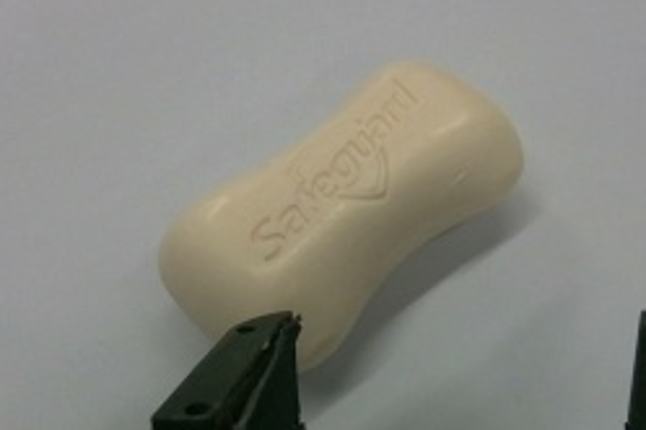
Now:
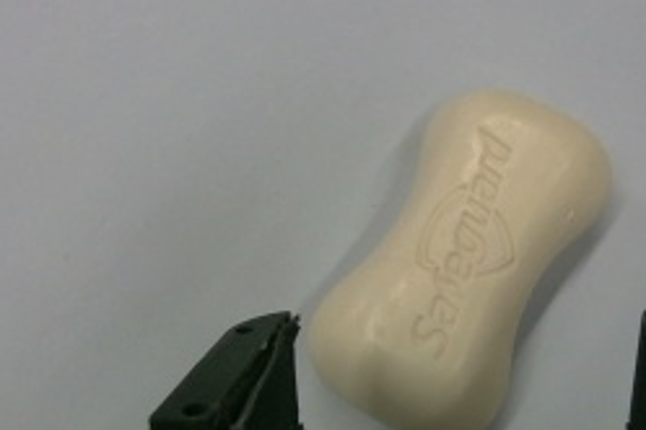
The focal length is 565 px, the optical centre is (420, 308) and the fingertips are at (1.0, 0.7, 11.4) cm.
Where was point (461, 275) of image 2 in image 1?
[325, 192]
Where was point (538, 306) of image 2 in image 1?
[418, 287]
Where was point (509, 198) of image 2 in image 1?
[399, 138]
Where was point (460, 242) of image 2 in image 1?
[336, 165]
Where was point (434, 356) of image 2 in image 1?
[265, 257]
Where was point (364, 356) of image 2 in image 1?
[195, 241]
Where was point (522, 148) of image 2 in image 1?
[427, 101]
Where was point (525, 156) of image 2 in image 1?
[427, 108]
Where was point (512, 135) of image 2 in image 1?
[421, 90]
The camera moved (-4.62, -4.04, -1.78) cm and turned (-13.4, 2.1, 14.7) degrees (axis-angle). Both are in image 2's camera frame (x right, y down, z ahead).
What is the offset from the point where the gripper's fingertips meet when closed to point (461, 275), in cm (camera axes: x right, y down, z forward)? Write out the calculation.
In image 1: (325, 192)
Lens distortion: small
With the camera's turn undone = (325, 192) rotated by (13.4, -2.1, -14.7) degrees = (249, 79)
Disparity in x = 249 − 461 = -212 px
Pixels from centre = 249 − 420 = -171 px
Depth = (focal length × move right − pixels from centre × move ahead) / disparity = (565 × (-4.62) − (-171) × (-1.78)) / (-212) = (-2610.3 − 304.38) / (-212) = -2914.68 / (-212) = 13.7 cm
Right of the camera = (x − centre x) × depth / focal length = (461 − 420) × 13.7 / 565 = 1.0 cm
Down from the camera = (y − centre y) × depth / focal length = (275 − 308) × 13.7 / 565 = -0.8 cm
Offset = (right, down, depth) − fingertips = (1.0, -0.8, 13.7) − (1.0, 0.7, 11.4) = (0.0, -1.5, 2.3) cm
Would closing now pinch that exact spot? no
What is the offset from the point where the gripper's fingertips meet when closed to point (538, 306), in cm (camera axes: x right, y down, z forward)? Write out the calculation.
In image 1: (418, 287)
Lens distortion: small
With the camera's turn undone = (418, 287) rotated by (13.4, -2.1, -14.7) degrees = (374, 156)
Disparity in x = 374 − 538 = -164 px
Pixels from centre = 374 − 420 = -46 px
Depth = (focal length × move right − pixels from centre × move ahead) / disparity = (565 × (-4.62) − (-46) × (-1.78)) / (-164) = (-2610.3 − 81.88) / (-164) = -2692.18 / (-164) = 16.4 cm
Right of the camera = (x − centre x) × depth / focal length = (538 − 420) × 16.4 / 565 = 3.4 cm
Down from the camera = (y − centre y) × depth / focal length = (306 − 308) × 16.4 / 565 = -0.1 cm
Offset = (right, down, depth) − fingertips = (3.4, -0.1, 16.4) − (1.0, 0.7, 11.4) = (2.4, -0.8, 5.0) cm
Would closing now pinch that exact spot? no
